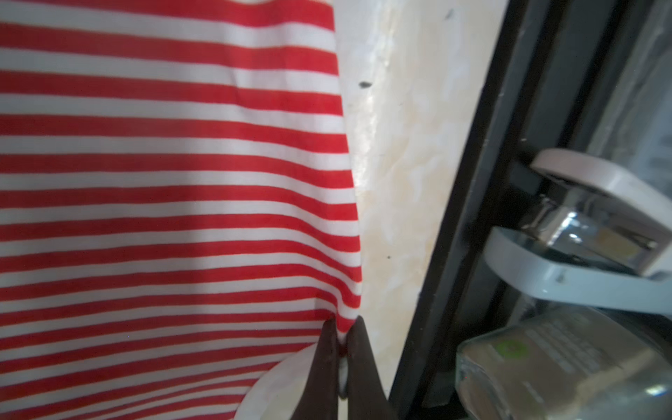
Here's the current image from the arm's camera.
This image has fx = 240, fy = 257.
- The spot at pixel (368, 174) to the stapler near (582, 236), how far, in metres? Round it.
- Approx. 0.08 m.
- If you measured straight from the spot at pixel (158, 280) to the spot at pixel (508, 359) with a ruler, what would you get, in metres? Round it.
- Approx. 0.16 m.
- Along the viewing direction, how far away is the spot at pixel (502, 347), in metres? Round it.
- Approx. 0.12 m.
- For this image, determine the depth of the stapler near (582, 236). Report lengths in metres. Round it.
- Approx. 0.09 m.
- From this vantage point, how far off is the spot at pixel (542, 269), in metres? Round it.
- Approx. 0.09 m.
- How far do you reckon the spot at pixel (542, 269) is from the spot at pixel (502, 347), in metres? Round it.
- Approx. 0.06 m.
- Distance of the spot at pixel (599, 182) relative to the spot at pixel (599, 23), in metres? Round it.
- Approx. 0.06 m.
